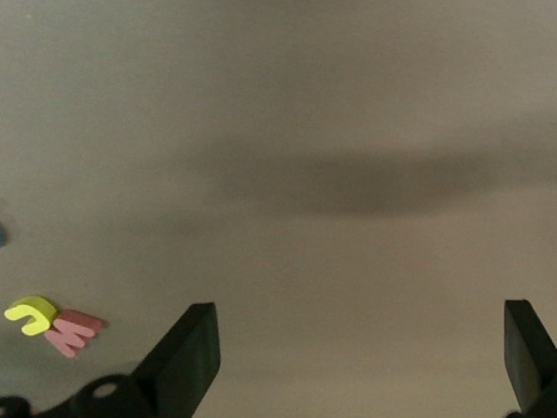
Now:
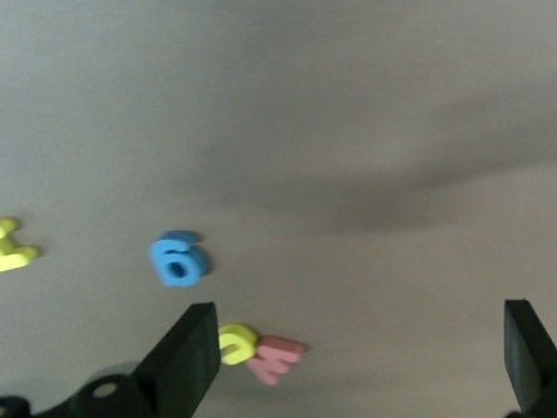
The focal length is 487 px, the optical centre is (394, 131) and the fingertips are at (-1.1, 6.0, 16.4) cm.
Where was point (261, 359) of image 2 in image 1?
[57, 332]
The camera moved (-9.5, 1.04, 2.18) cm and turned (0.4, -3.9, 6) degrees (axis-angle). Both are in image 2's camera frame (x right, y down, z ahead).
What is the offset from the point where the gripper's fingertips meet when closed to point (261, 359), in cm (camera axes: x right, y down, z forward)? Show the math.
Match in image 1: (57, 332)
Lens distortion: small
With the camera's turn undone = (57, 332) rotated by (-0.4, 3.9, -6) degrees = (125, 359)
Parallax in x = 125 - 261 = -136 px
Pixels from centre = 125 - 394 = -269 px
Depth = (focal length · move right - pixels from centre · move ahead) / parallax = (487 · (-9.5) - (-269) · 2.18) / (-136) = (-4626.5 - (-586.42)) / (-136) = -4040.08 / (-136) = 29.7 cm
Right of the camera ≈ -8.2 cm
Down from the camera ≈ 14.1 cm
Offset = (right, down, depth) - fingertips = (-8.2, 14.1, 29.7) - (-1.1, 6.0, 16.4) = (-7.1, 8.1, 13.3) cm
Would the fingertips close on that exact spot? no
